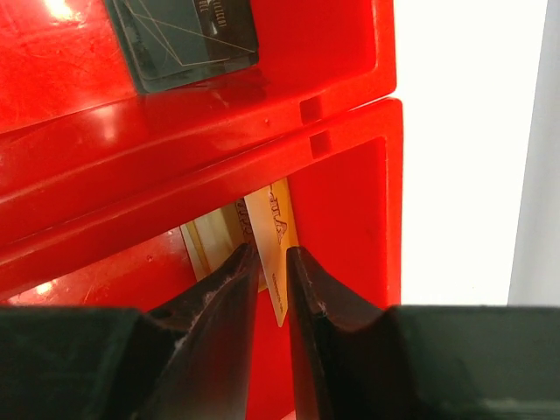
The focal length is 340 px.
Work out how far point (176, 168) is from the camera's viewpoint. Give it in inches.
3.3 inches.
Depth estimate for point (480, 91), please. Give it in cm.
26.1 centimetres.
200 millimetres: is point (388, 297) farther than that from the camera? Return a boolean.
False
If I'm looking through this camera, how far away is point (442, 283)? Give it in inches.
13.1 inches.
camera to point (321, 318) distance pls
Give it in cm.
6.9 centimetres.
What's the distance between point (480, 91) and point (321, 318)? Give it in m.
0.267 metres.
